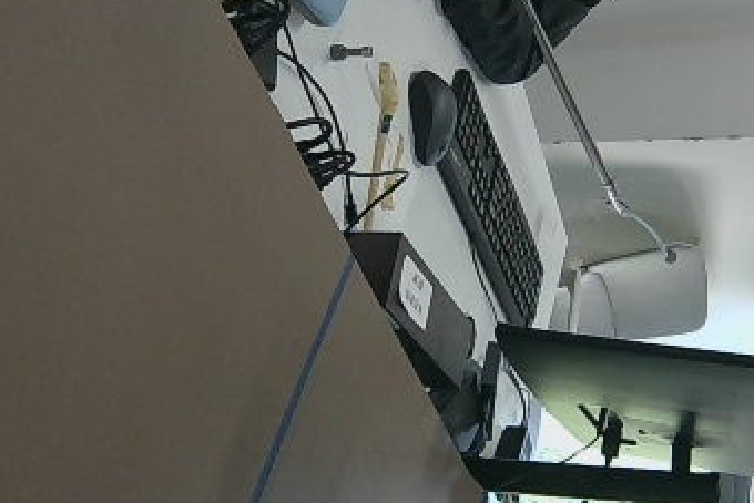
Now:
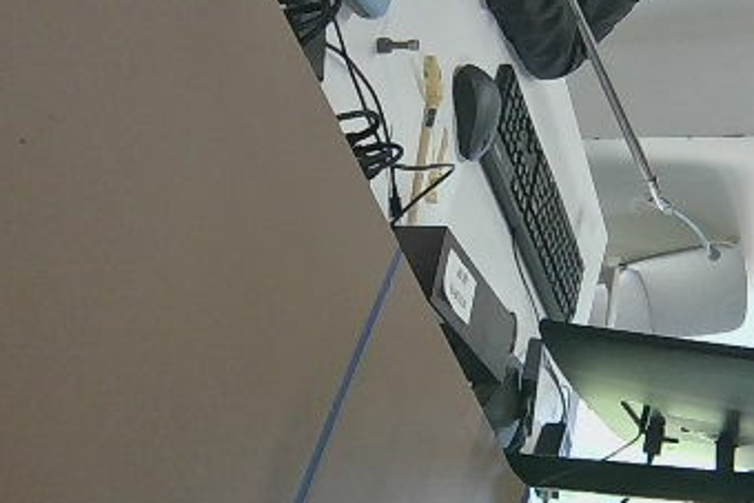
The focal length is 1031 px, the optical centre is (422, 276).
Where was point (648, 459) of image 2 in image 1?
[606, 461]
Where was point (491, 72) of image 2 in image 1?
[447, 77]
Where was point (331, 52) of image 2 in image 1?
[282, 59]
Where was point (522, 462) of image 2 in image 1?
[480, 466]
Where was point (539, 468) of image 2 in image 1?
[498, 472]
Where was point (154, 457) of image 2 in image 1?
[98, 470]
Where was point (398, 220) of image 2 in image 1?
[353, 226]
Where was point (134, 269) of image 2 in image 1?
[76, 281]
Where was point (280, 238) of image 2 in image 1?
[228, 247]
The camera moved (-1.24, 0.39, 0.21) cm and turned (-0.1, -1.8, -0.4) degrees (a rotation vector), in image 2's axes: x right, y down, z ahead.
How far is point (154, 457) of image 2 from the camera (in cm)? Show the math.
In image 1: (98, 470)
Lens distortion: small
With the camera's turn undone = (98, 470) rotated by (0.1, 1.8, 0.4) degrees = (132, 464)
Disparity in x = 132 − 154 = -22 px
Pixels from centre = 132 − 422 = -290 px
Depth = (focal length × move right − pixels from centre × move ahead) ÷ disparity = (1031 × (-1.24) − (-290) × 0.21) ÷ (-22) = (-1278.44 − (-60.9)) ÷ (-22) = -1217.54 ÷ (-22) = 55.3 cm
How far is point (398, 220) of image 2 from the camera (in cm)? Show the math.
In image 1: (353, 226)
Lens distortion: small
With the camera's turn undone = (353, 226) rotated by (0.1, 1.8, 0.4) degrees = (386, 224)
Disparity in x = 386 − 398 = -12 px
Pixels from centre = 386 − 422 = -36 px
Depth = (focal length × move right − pixels from centre × move ahead) ÷ disparity = (1031 × (-1.24) − (-36) × 0.21) ÷ (-12) = (-1278.44 − (-7.56)) ÷ (-12) = -1270.88 ÷ (-12) = 105.9 cm
